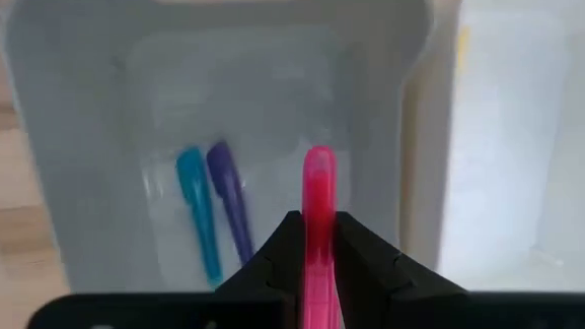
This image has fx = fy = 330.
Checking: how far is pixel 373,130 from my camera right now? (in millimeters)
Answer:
Roughly 200 millimeters
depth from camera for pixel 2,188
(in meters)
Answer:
Roughly 0.180 meters
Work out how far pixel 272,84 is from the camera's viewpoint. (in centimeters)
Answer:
Roughly 18.8 centimeters
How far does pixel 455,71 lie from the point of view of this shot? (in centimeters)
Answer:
Roughly 20.3 centimeters
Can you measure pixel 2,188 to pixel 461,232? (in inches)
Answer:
Roughly 11.4 inches
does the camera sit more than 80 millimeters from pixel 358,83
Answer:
Yes
